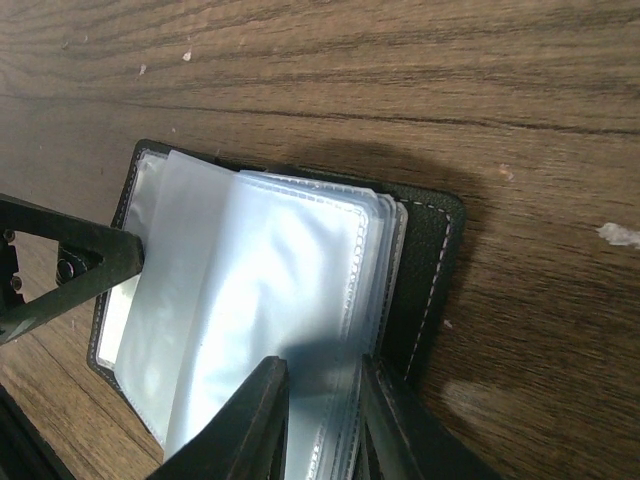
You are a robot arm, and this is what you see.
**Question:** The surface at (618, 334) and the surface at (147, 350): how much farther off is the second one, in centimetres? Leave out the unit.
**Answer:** 7.3

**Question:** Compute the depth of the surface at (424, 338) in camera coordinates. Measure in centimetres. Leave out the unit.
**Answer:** 9.1

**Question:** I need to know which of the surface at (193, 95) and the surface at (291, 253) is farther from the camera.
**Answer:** surface at (193, 95)

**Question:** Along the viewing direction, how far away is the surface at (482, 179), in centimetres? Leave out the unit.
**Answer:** 8.9

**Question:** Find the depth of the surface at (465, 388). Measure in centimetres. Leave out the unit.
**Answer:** 8.8

